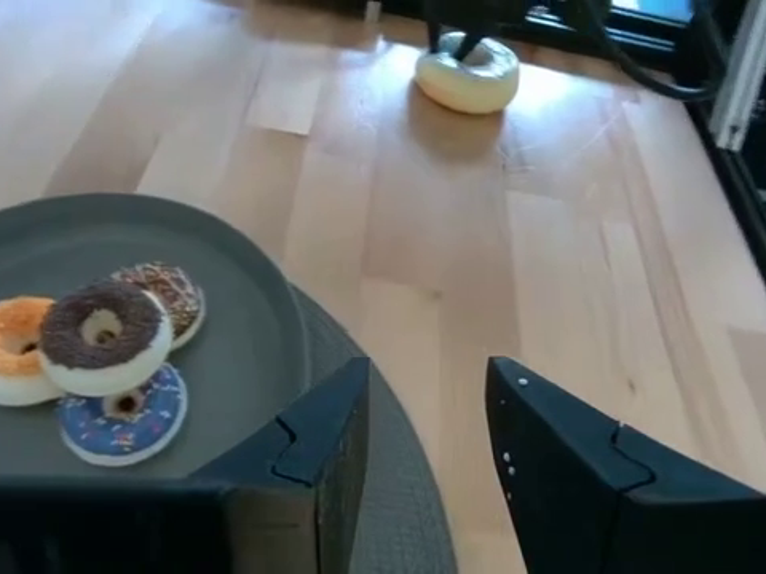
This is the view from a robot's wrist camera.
Q: Tell me, which is closer to the gripper's fingertips: the grey plate located at 51,244 or the orange-crumbed donut located at 5,326?
A: The orange-crumbed donut
Q: Holding the camera still, in which sideways direction must the blue sprinkled donut located at 118,428 be moved to be centred in the image?
A: Right
Q: On screen, is the grey plate located at 51,244 positioned down or up compared with the blue sprinkled donut located at 118,428?
A: Up
Q: Would going 19 cm forward leave the gripper's fingertips short of the blue sprinkled donut located at 118,428? (yes/no)
A: No
